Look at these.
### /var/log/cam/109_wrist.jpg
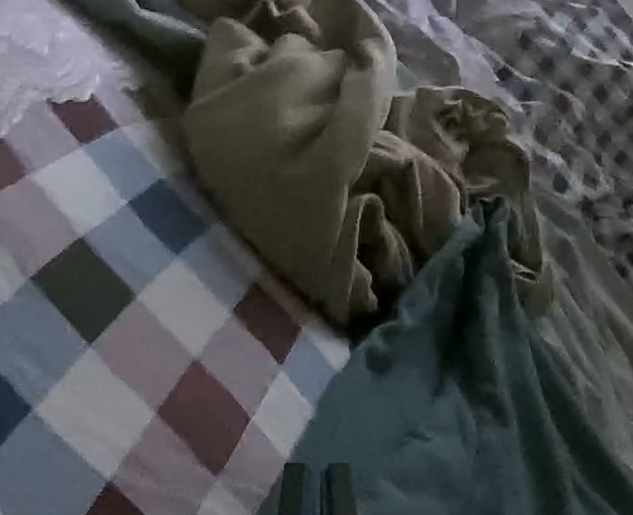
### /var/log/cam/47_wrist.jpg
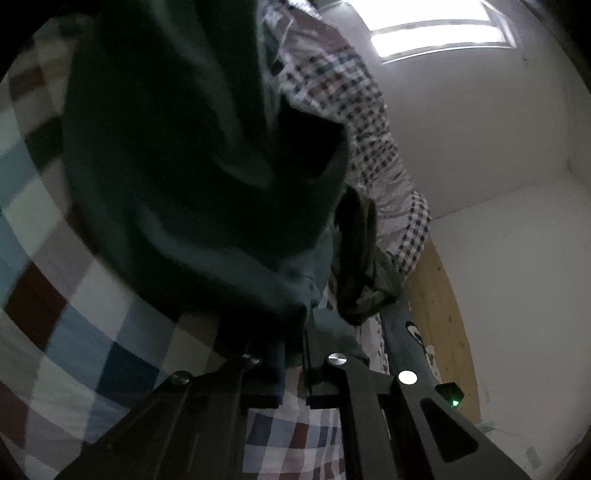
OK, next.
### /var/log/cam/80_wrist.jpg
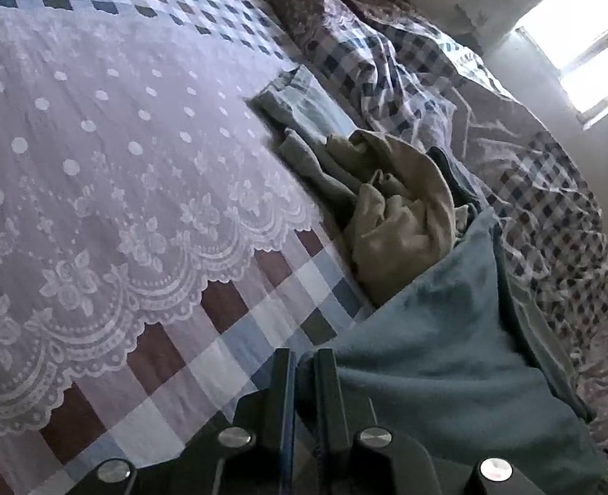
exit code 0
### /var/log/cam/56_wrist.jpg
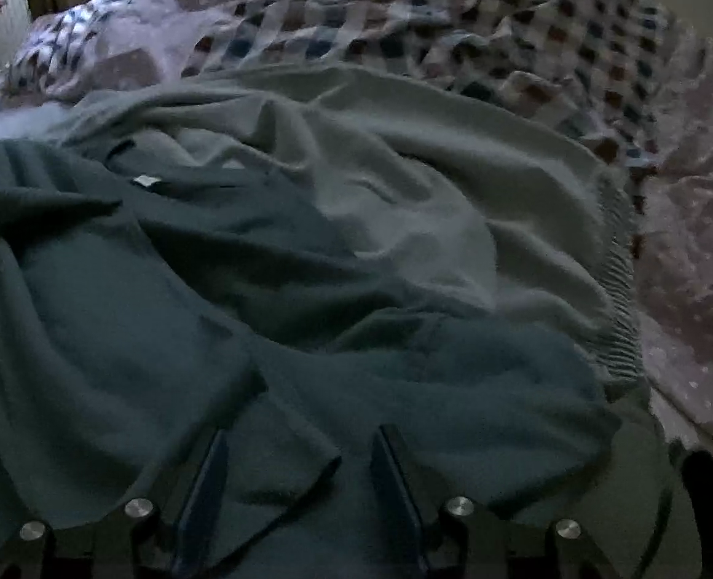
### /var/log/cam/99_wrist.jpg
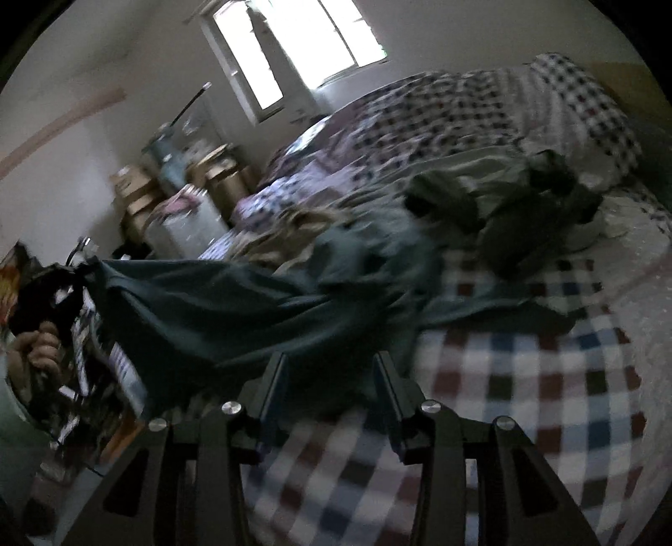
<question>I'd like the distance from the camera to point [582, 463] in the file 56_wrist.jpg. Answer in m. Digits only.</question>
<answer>0.101</answer>
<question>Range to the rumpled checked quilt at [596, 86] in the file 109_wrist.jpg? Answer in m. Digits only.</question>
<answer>0.742</answer>
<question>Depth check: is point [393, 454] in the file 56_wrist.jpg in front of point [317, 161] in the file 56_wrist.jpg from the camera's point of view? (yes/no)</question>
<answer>yes</answer>
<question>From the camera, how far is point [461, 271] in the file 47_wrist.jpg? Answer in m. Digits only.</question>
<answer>1.110</answer>
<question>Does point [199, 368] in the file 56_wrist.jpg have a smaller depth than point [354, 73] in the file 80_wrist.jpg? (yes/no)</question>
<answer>yes</answer>
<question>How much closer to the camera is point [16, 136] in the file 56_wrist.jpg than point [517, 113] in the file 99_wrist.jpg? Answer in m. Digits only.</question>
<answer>0.187</answer>
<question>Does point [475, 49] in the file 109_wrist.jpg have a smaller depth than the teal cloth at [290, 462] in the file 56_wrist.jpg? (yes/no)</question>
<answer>no</answer>
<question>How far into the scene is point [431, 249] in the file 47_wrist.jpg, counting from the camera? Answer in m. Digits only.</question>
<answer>1.289</answer>
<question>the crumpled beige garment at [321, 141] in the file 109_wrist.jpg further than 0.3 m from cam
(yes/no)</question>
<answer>no</answer>
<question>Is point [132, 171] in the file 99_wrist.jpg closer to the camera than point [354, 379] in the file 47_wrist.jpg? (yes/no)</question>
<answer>no</answer>
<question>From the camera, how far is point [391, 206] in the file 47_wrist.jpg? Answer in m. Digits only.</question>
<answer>0.873</answer>
